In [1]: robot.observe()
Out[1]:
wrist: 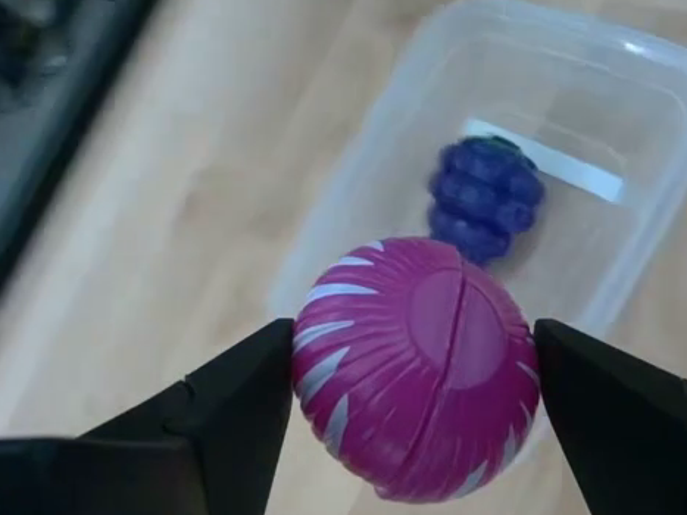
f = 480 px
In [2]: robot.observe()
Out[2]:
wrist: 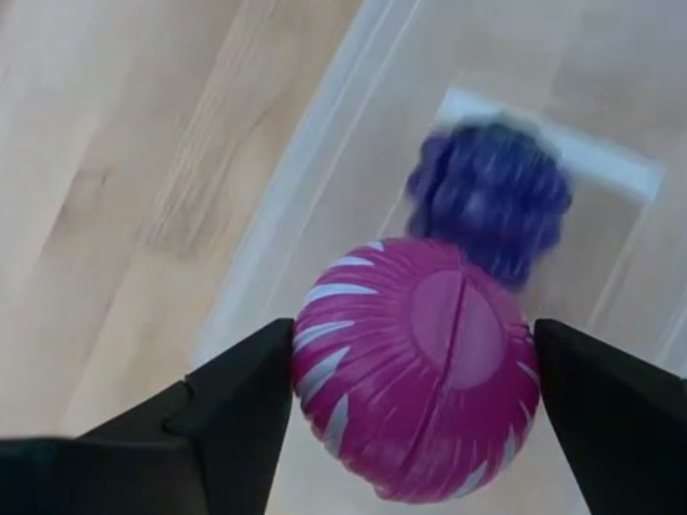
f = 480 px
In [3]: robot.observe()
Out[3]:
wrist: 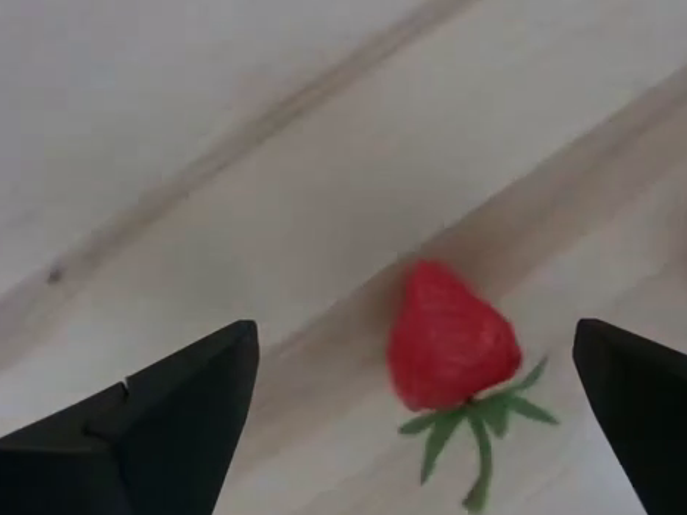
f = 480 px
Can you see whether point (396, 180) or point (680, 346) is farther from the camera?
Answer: point (680, 346)
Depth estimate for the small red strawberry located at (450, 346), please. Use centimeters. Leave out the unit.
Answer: 10
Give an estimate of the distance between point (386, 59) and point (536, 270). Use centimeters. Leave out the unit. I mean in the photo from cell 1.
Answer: 15
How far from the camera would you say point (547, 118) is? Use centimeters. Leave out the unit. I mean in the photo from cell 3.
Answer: 11
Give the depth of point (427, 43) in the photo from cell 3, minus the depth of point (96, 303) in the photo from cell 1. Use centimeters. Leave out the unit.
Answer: -22
